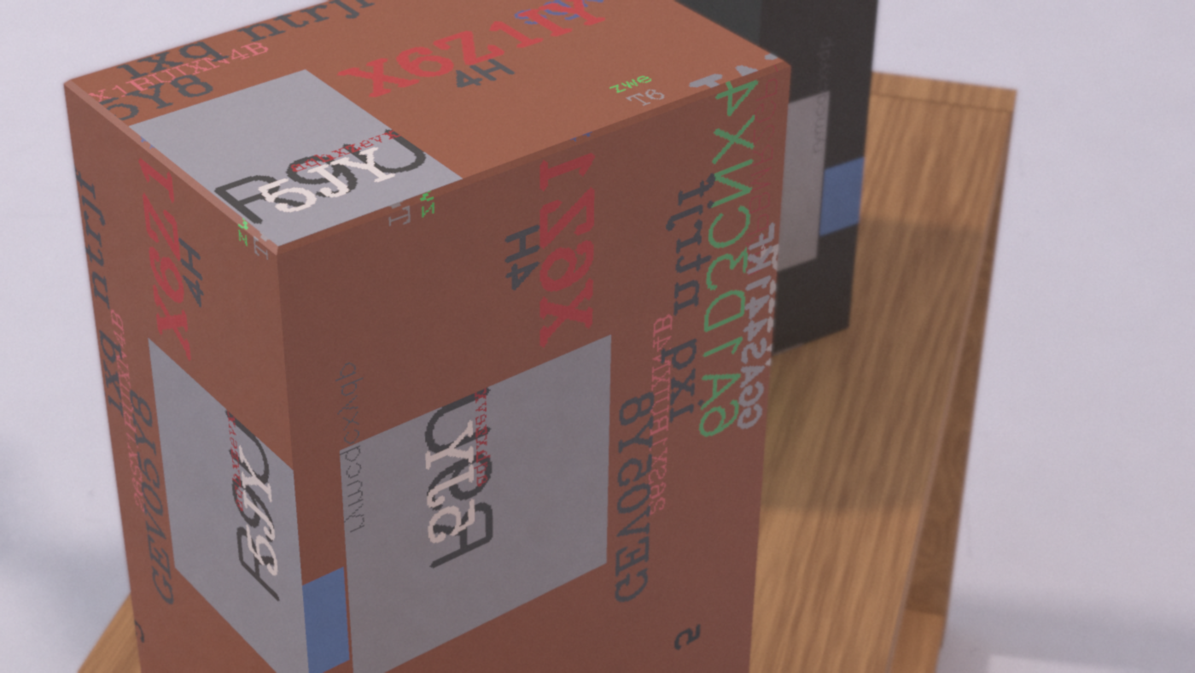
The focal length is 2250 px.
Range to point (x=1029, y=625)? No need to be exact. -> It's 0.83 m away.
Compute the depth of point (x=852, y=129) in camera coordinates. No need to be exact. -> 0.56 m or so.
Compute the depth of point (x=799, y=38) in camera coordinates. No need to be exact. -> 0.53 m or so.
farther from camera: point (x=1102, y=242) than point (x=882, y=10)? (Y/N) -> N
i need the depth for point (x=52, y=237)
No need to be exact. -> Roughly 1.05 m.
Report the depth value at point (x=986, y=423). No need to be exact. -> About 0.94 m.
